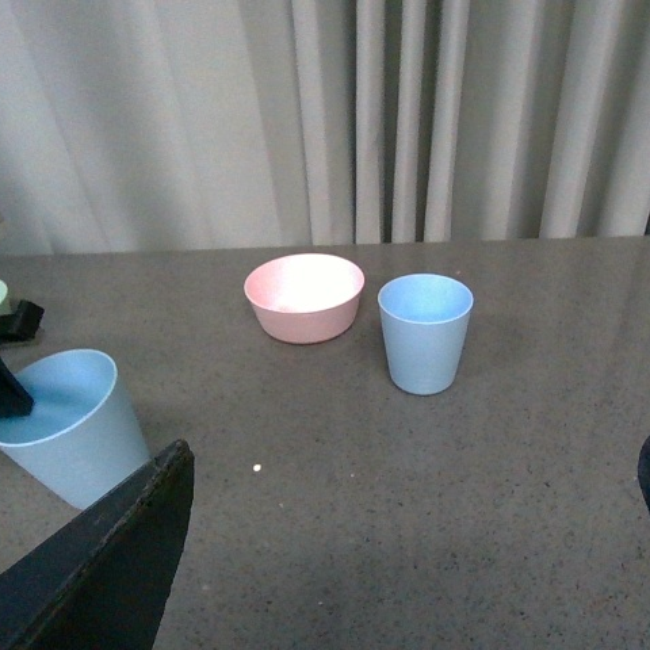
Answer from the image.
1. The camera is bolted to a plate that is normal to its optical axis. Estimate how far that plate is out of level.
Around 57 degrees
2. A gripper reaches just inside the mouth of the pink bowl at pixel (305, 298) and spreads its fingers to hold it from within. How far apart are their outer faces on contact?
Around 10.9 centimetres
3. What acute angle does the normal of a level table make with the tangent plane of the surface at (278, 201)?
Around 5 degrees
